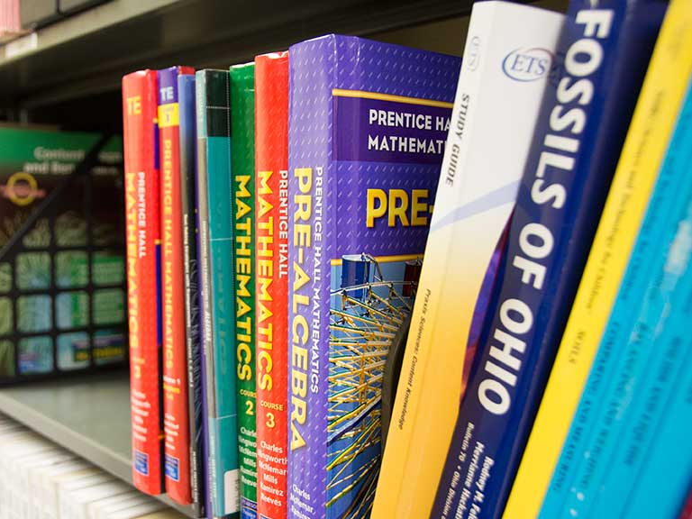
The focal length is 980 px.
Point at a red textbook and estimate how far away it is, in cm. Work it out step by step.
Pixel: (175, 290)
Edges: (171, 67), (182, 503)
Size in the image = √((182 - 171)² + (503 - 67)²) = 436 px
Actual size ≈ 27.4 cm
Distance from the camera = focal length · actual size / size in the image = 980 · 27.4 / 436 = 61.6 cm
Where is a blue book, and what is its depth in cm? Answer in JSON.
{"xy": [217, 296], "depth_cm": 57.5}
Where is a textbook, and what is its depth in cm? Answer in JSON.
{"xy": [243, 290], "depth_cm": 57.1}
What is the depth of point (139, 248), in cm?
63.5
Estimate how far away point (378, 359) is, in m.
0.498
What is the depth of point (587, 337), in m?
0.411
